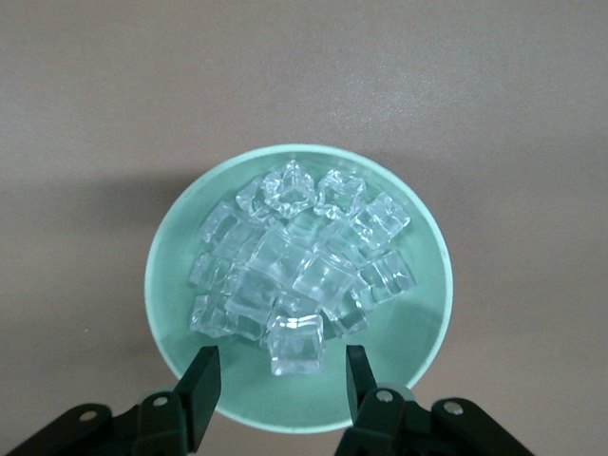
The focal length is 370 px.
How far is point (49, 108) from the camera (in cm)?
19.3
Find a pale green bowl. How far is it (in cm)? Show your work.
Location: (402, 339)
Endpoints: (168, 364), (426, 208)
Apparent span = sqrt((426 - 168)**2 + (364 - 208)**2) = 301 px
Real span ~ 13.2 cm
Distance from the camera = focal length * real span / apparent span = 370 * 13.2 / 301 = 16.2 cm
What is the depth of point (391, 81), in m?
0.190
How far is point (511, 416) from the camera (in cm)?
23.2
